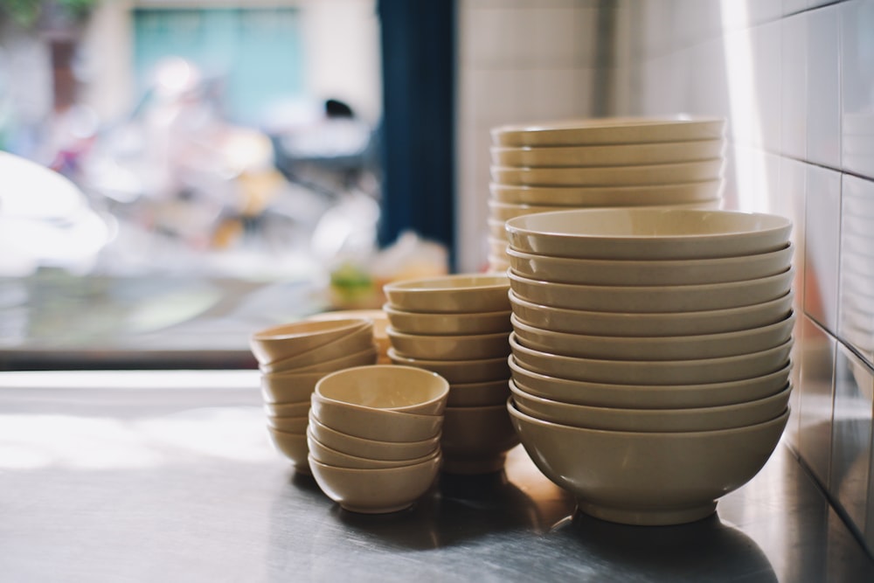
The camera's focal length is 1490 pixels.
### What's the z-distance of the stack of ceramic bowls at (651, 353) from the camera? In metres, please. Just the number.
0.953

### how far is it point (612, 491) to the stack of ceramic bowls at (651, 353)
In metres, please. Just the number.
0.101

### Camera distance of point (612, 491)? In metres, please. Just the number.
0.987

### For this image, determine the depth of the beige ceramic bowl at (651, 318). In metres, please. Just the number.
0.951

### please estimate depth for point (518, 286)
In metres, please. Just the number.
1.016

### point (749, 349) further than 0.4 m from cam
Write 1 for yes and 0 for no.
1

